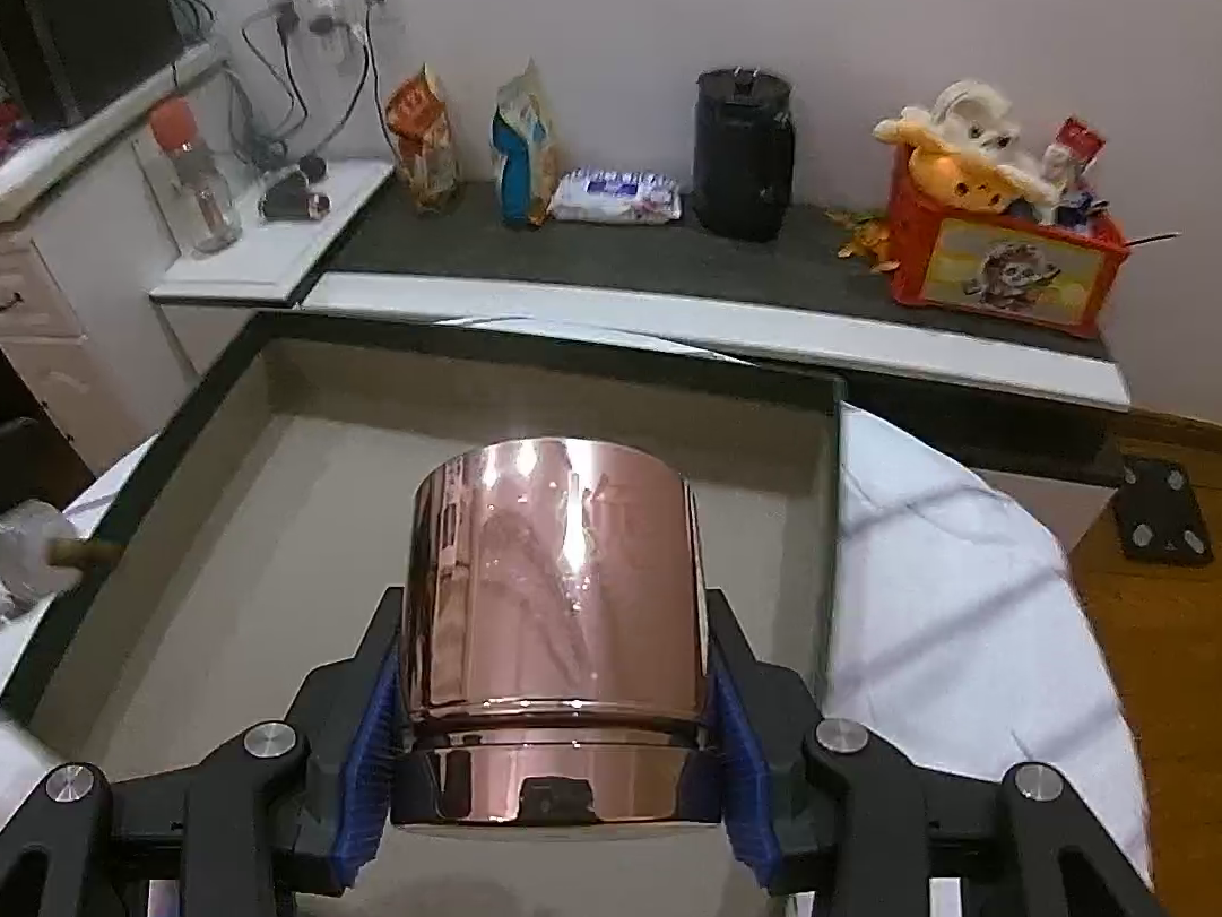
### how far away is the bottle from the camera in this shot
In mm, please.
857

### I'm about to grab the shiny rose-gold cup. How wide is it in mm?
43

